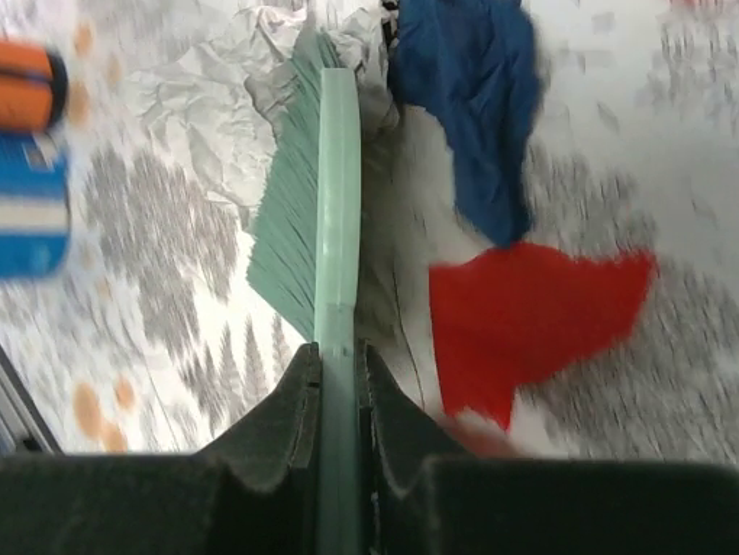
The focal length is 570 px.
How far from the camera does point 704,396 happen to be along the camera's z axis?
0.155m

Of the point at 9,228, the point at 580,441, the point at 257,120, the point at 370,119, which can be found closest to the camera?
the point at 580,441

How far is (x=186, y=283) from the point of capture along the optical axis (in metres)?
0.296

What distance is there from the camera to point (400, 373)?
0.215m

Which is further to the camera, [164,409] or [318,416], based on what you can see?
[164,409]

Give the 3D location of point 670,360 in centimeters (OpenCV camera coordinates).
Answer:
(8.3, 2.3, 16.0)

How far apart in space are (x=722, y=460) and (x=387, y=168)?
0.138m

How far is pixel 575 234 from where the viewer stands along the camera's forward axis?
17.3 cm

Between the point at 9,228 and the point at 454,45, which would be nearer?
the point at 454,45

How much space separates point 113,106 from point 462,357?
0.259 metres

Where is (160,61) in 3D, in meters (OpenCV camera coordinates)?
(-0.111, -0.114, 0.297)

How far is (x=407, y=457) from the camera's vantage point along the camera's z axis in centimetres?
7.7

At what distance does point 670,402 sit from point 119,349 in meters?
0.300

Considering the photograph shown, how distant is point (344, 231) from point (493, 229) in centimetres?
6.6

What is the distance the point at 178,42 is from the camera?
0.286 m

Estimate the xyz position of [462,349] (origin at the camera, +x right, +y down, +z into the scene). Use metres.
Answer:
(0.032, 0.025, 0.198)

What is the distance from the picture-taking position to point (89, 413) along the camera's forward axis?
1.229ft

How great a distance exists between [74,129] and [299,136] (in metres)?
0.232

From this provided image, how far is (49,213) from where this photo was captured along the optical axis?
36.1 centimetres

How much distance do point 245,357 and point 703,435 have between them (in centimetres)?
18.9

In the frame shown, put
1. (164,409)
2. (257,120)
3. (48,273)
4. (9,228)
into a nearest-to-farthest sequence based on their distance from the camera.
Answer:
(257,120) → (164,409) → (9,228) → (48,273)

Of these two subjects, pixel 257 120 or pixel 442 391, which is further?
pixel 257 120

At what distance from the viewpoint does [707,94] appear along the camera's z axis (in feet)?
0.493
